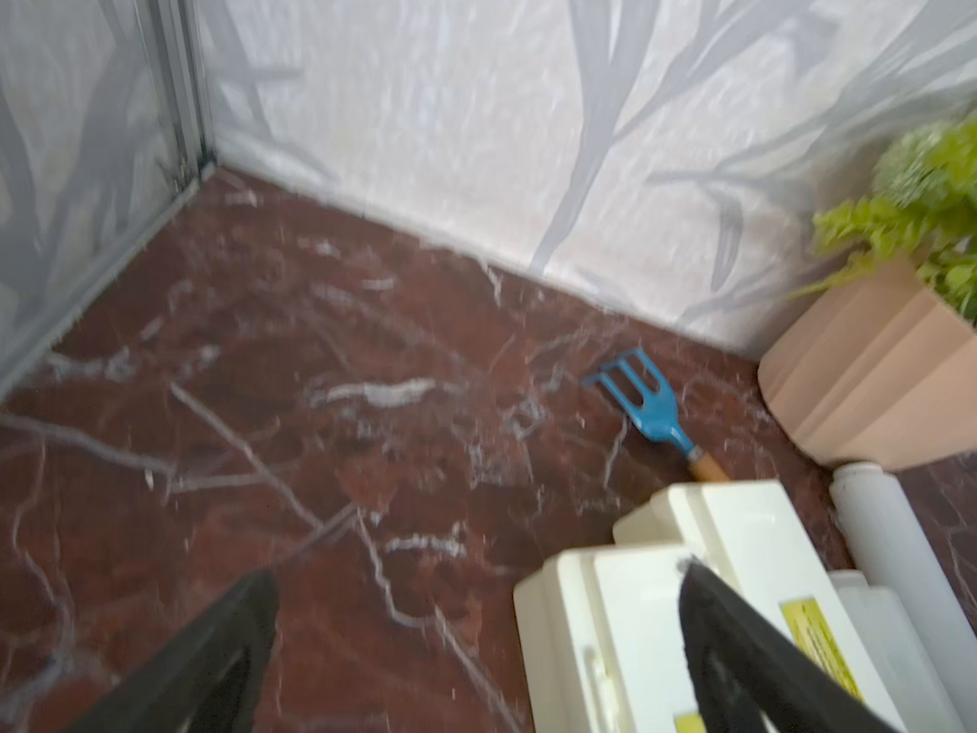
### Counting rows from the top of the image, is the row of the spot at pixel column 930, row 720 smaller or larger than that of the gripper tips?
Larger.

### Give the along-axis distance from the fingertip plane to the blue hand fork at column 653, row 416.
0.267 m.

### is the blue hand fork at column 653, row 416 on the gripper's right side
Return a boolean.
True

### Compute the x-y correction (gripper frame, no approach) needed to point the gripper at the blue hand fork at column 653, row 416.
0.167 m to the right, then 0.147 m down.

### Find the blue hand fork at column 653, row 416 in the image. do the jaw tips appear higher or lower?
Lower.

